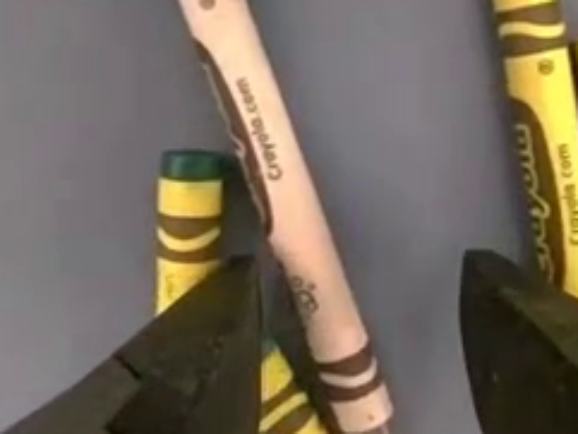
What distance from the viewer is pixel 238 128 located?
0.342 feet

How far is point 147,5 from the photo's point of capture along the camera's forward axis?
4.27 inches

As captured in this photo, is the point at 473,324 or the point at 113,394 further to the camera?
the point at 473,324

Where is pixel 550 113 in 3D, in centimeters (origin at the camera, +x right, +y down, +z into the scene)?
(3.6, -1.4, 10.6)

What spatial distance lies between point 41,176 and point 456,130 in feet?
0.198

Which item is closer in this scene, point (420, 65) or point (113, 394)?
point (113, 394)

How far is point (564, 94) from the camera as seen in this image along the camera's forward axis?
106 millimetres

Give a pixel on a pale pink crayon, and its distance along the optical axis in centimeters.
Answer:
[262,190], 10.6 centimeters

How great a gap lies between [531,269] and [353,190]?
0.029 m

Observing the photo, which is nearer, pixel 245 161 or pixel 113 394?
pixel 113 394

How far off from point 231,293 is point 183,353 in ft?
0.052

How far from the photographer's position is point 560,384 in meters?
0.075

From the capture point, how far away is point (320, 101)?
0.367 feet

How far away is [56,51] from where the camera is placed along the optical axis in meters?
0.109

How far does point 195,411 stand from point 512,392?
0.124 ft

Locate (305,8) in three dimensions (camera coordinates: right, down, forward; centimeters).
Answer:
(0.2, -3.0, 10.9)

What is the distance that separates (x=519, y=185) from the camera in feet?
0.379

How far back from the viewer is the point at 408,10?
110 millimetres
